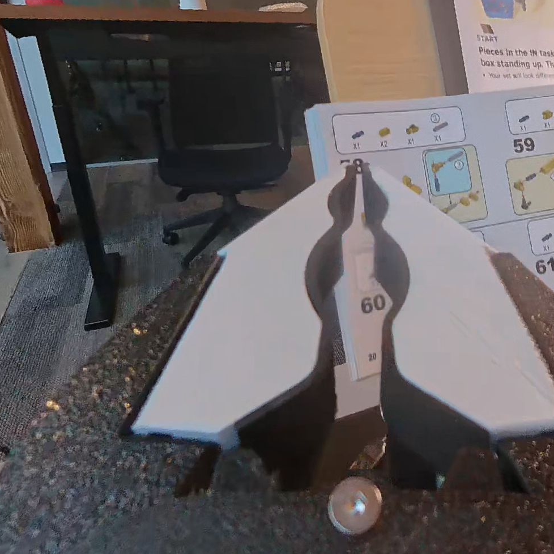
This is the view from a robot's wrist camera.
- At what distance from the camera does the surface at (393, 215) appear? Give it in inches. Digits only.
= 4.1
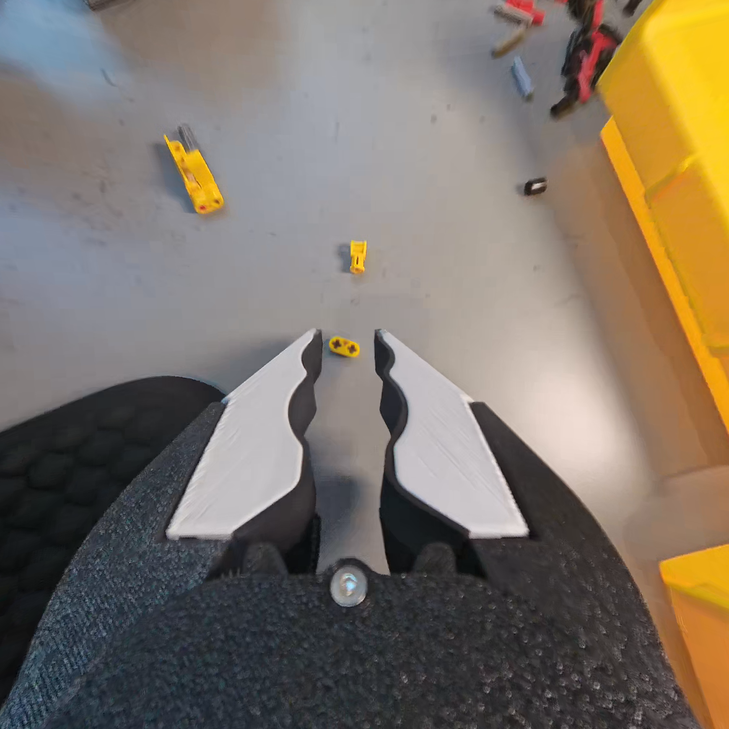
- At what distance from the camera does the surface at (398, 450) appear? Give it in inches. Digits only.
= 3.1
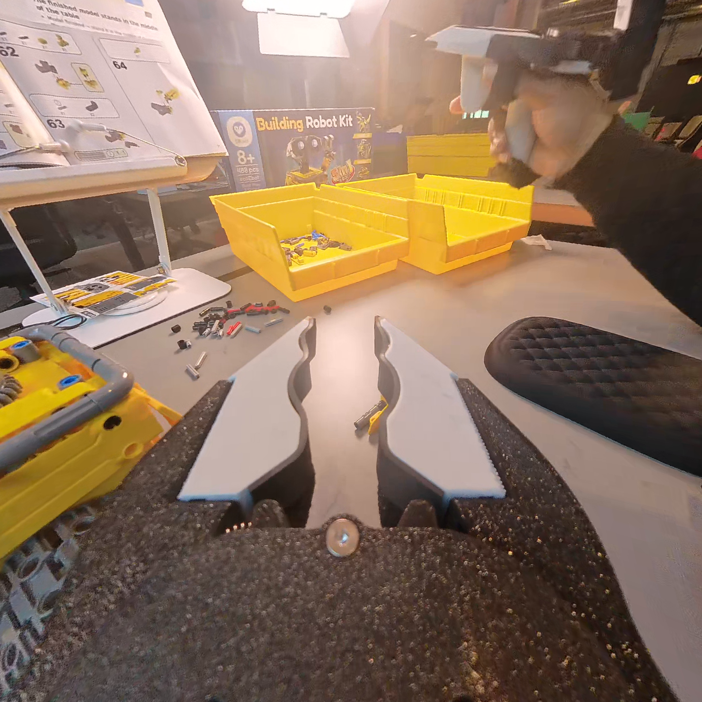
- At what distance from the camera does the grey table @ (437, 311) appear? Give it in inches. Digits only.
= 14.6
